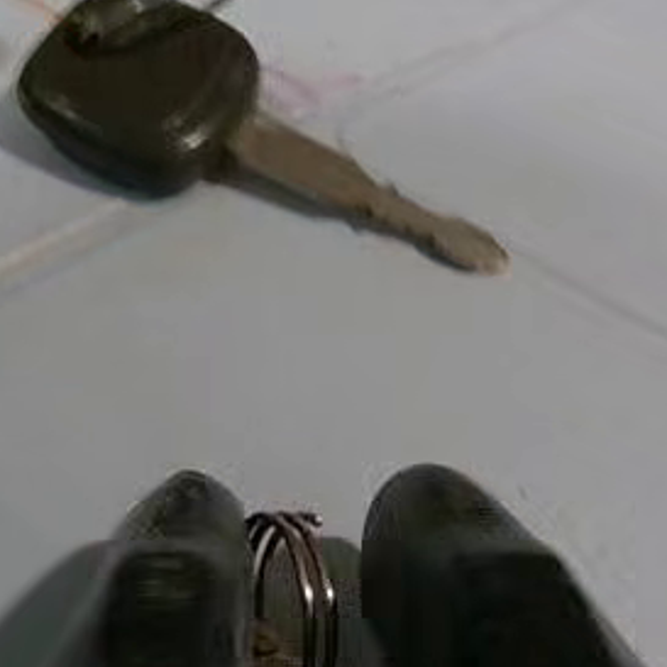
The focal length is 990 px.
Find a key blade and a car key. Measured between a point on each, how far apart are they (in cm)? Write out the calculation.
Key blade: at (269, 150), depth ≈ 15.3 cm
Car key: at (150, 96), depth ≈ 14.8 cm
Difference in the image plane ≈ 1.9 cm
Depth difference = 15.3 - 14.8 = 0.5 cm
Distance = sqrt(difference in the image plane^2 + depth difference^2) = sqrt(1.9^2 + 0.5^2) = 2.0 cm
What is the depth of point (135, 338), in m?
0.13
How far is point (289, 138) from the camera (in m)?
0.15
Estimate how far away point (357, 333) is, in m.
0.13
